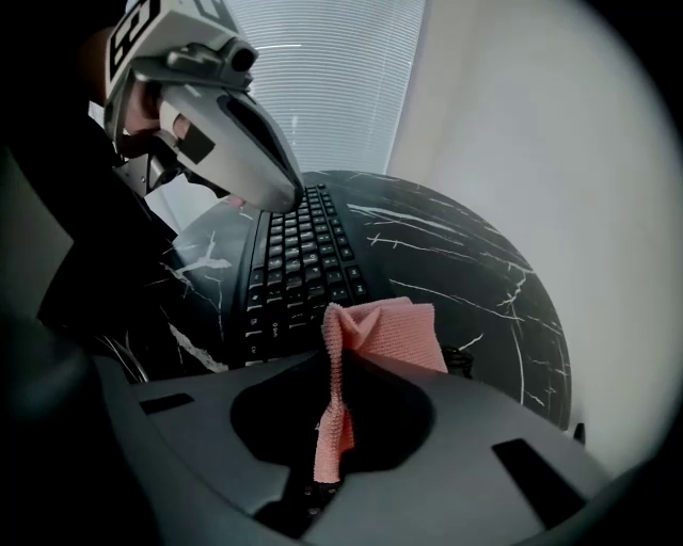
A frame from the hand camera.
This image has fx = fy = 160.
Please report the distance between the lens and the spot at (417, 250). Use cm. Digits only.
Answer:
24.3
Between the cloth and the spot at (455, 340), what's closest to the camera?
Answer:
cloth
Point to a keyboard, then give the depth in cm.
Answer:
(299, 267), 16.3 centimeters
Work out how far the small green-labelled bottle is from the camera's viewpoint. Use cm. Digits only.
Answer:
not visible
